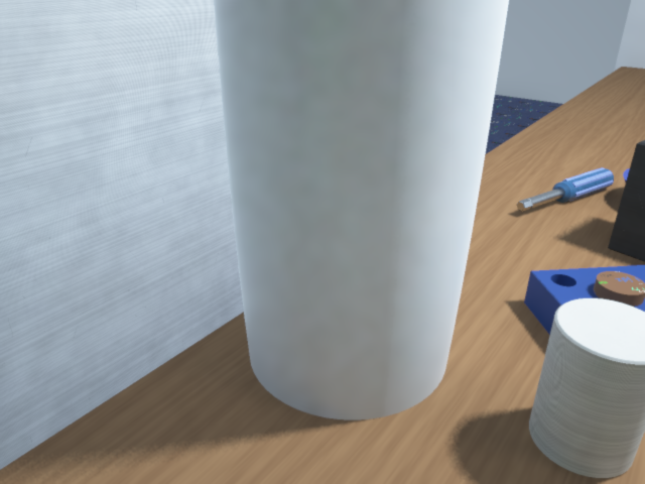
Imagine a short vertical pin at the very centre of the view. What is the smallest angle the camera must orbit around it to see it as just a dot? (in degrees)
63 deg
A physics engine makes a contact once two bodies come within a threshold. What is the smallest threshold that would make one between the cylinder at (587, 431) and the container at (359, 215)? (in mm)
41 millimetres
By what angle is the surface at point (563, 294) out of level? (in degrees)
0 deg
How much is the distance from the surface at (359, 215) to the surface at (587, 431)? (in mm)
122 millimetres
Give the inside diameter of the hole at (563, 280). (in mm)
14 millimetres
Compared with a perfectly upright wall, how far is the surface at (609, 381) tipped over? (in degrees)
0 deg
